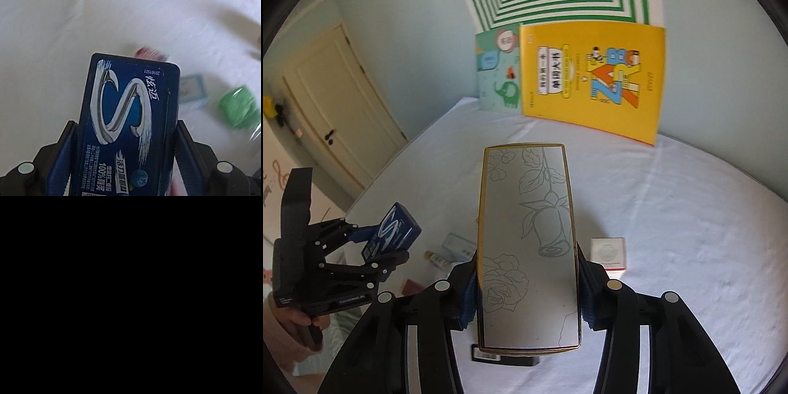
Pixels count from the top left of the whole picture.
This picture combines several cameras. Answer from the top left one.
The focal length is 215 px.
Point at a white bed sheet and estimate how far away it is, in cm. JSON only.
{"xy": [21, 55], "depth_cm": 28.7}
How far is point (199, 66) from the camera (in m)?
0.257
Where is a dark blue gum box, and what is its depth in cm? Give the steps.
Position in the image: (128, 138)
Endpoints: (76, 136), (170, 148)
Size in pixels = sqrt((170 - 76)^2 + (148 - 136)^2) = 95 px
Actual size: about 4.9 cm
Distance = focal length * actual size / size in pixels = 215 * 4.9 / 95 = 11.1 cm
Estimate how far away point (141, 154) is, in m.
0.103
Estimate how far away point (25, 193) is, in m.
0.061
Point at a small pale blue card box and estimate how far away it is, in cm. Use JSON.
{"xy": [191, 91], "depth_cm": 21.7}
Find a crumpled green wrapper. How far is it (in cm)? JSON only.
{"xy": [241, 106], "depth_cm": 21.5}
